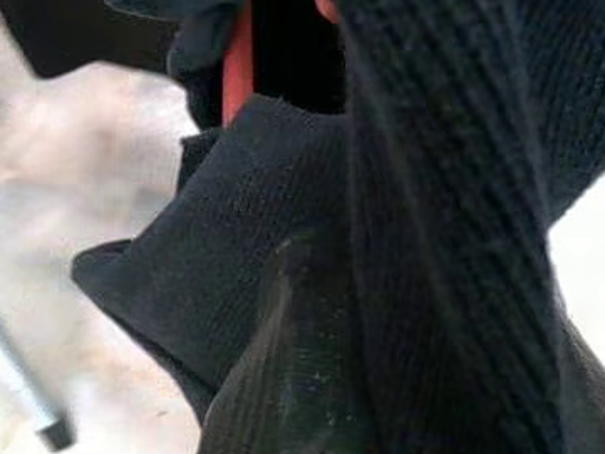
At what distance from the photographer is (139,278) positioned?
0.385 feet

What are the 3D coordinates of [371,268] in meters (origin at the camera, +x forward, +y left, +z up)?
(0.062, -0.006, -0.004)

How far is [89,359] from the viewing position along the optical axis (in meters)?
0.708

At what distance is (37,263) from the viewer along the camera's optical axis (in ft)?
2.518

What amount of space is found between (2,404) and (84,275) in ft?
2.084

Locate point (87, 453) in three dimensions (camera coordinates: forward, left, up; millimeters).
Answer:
(669, 206, -218)

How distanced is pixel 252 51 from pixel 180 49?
0.020 m

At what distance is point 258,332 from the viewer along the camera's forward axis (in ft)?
0.221

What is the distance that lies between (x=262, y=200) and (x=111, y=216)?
28.23 inches

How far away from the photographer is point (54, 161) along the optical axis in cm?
83.0

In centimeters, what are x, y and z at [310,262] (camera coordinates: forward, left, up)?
(7.1, -0.1, -0.4)

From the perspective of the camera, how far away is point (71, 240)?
0.780 meters

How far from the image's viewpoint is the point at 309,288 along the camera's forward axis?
0.219 feet

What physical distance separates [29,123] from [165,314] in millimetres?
819

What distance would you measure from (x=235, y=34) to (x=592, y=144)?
11.0 centimetres

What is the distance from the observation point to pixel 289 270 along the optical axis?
7.2 centimetres

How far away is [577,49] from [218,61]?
4.51 inches

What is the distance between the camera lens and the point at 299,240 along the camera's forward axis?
0.081 meters
